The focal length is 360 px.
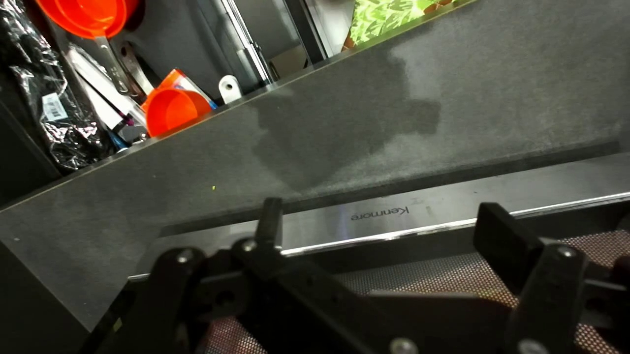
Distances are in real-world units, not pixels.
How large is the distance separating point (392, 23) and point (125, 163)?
30.0cm

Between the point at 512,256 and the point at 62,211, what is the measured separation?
43.0 centimetres

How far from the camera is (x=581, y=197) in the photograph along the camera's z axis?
0.276 meters

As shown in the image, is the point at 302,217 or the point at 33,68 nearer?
the point at 302,217

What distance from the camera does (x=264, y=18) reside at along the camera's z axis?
0.417m

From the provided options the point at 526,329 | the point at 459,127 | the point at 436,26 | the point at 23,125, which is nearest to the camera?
the point at 526,329

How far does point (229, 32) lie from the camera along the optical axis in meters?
0.426

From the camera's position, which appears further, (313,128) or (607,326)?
(313,128)

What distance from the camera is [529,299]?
86mm

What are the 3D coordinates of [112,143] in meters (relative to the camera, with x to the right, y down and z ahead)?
(-0.268, -0.045, 0.480)

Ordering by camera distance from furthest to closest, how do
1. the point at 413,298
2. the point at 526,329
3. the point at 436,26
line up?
the point at 436,26
the point at 413,298
the point at 526,329

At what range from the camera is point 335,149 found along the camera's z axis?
345mm

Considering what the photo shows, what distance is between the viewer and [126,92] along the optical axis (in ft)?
1.439

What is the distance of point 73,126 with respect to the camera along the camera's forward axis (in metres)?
0.444

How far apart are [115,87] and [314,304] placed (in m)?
0.449

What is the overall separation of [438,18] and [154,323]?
30.0cm

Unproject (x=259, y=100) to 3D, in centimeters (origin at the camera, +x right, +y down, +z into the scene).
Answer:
(-5.0, -7.0, 32.6)

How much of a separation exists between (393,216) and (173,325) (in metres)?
0.248

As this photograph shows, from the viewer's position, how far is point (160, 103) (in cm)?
43.7

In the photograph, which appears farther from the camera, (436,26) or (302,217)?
(302,217)

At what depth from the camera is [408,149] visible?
1.123 feet

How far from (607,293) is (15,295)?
530mm

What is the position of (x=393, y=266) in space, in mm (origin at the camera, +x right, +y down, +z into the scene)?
(68, 77, 311)
